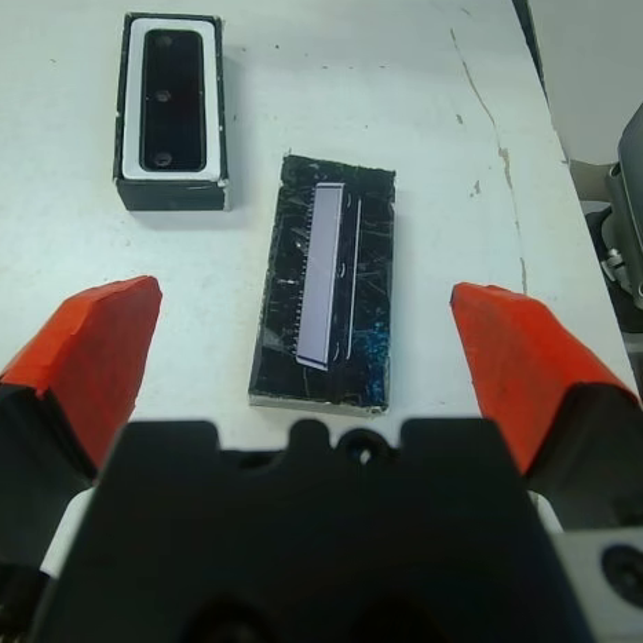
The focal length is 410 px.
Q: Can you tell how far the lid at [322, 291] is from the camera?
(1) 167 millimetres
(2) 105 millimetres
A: 1
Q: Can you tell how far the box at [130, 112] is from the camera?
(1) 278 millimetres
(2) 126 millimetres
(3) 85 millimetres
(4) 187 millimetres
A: 4
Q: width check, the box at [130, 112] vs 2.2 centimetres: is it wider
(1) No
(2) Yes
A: 2
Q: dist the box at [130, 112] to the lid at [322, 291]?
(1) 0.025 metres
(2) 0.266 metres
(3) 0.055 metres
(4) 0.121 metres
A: 4
